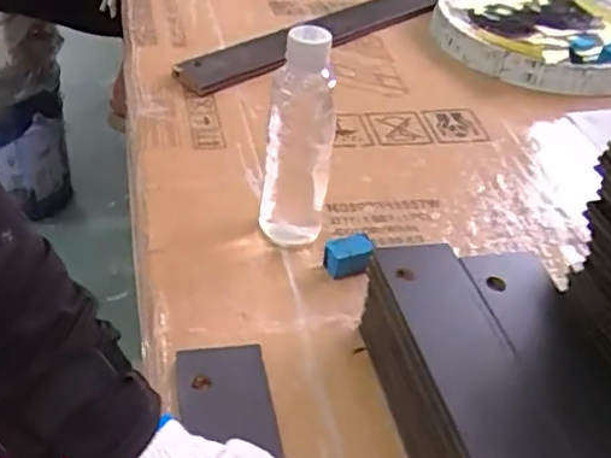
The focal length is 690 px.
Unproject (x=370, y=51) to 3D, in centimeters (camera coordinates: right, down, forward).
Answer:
(7.9, -21.7, 84.3)

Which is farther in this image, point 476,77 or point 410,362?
point 476,77

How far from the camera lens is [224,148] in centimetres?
66.9

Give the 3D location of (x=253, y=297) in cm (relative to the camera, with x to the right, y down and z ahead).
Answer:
(-4.1, 5.4, 54.7)

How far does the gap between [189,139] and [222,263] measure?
167mm

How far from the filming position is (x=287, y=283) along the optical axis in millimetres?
562

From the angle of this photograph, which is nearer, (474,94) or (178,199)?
(178,199)

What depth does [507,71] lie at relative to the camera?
0.773 metres

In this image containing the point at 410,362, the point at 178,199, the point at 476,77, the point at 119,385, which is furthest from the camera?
the point at 476,77

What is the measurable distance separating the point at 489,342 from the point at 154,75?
1.555ft

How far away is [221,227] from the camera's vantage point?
0.603 meters

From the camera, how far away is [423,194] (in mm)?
671

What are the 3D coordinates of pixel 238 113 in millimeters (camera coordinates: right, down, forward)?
(-71, -122, 724)

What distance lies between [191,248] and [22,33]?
85.7cm

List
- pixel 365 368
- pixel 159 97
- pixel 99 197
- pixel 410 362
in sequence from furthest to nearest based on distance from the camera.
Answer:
pixel 99 197
pixel 159 97
pixel 365 368
pixel 410 362

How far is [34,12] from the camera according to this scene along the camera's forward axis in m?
1.191

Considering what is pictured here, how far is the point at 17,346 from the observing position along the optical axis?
33.9 centimetres

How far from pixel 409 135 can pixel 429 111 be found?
0.043 m

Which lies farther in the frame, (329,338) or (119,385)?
(329,338)

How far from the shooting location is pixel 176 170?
66.5 centimetres

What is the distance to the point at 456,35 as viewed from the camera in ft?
2.678

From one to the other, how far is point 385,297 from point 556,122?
0.413 metres

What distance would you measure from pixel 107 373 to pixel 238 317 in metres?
0.173
